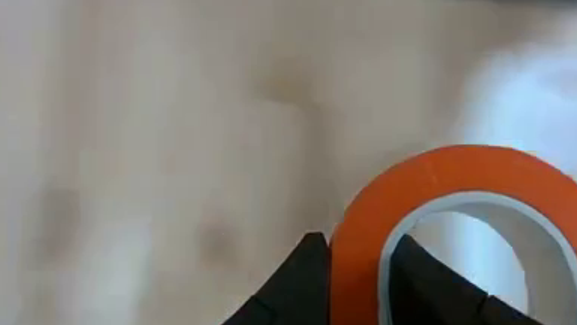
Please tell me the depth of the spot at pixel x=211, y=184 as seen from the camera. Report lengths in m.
0.221
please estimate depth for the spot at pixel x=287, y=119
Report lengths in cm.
23.0
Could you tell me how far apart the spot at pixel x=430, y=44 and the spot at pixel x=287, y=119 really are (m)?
0.083
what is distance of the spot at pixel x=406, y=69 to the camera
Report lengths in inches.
9.5
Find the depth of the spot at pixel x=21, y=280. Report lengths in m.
0.206
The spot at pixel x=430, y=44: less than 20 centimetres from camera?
No
